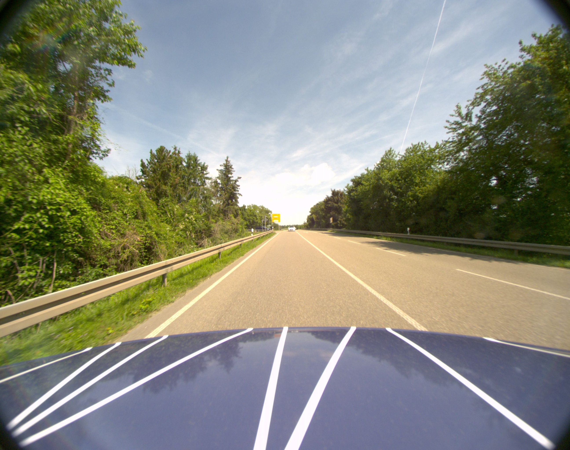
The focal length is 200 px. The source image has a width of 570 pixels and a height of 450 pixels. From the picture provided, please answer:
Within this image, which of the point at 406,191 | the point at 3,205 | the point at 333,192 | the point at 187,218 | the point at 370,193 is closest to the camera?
the point at 3,205

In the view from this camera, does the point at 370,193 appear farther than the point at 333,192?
No

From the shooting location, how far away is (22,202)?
4.51 meters

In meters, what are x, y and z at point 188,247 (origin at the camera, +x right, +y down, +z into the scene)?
(-6.96, 1.43, 14.29)

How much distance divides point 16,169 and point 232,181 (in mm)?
27459

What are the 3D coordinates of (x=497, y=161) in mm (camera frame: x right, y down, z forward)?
(10774, -3333, 10184)

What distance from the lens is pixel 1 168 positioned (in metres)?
4.12

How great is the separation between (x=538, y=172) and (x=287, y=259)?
14.4m

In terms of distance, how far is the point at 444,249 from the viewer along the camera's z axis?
12.7 meters

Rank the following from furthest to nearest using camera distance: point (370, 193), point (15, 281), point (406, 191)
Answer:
point (370, 193)
point (406, 191)
point (15, 281)

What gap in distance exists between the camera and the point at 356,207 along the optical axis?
3312cm

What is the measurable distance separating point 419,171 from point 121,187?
2546 centimetres

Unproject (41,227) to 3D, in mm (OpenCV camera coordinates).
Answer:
(-5680, -2, 4648)

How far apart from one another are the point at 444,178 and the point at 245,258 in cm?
1648

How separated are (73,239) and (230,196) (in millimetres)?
23947

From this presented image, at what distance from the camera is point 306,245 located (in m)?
15.5

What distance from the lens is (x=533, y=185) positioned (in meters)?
11.2

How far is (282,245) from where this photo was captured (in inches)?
623

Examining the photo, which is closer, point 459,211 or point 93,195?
point 93,195

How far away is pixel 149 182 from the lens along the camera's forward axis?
17.6m

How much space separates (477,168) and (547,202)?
3.44 m

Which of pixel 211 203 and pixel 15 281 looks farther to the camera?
pixel 211 203

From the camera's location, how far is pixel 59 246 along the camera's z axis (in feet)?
17.9
